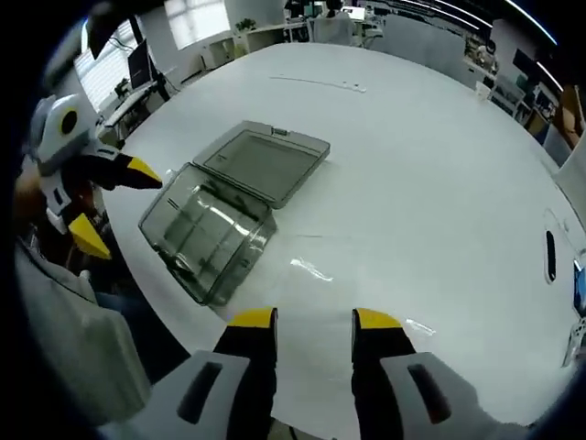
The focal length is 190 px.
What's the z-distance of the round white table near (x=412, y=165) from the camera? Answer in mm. 255
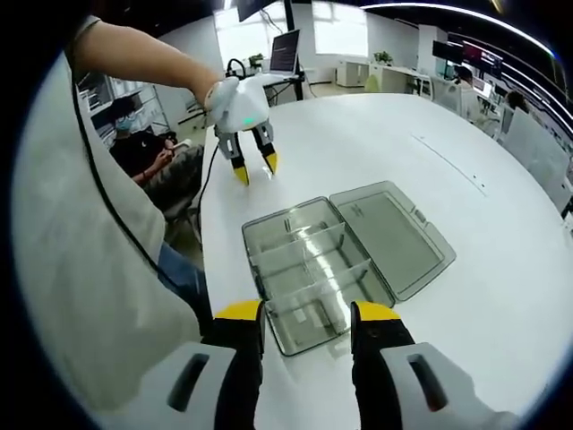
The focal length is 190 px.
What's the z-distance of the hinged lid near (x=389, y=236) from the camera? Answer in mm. 234
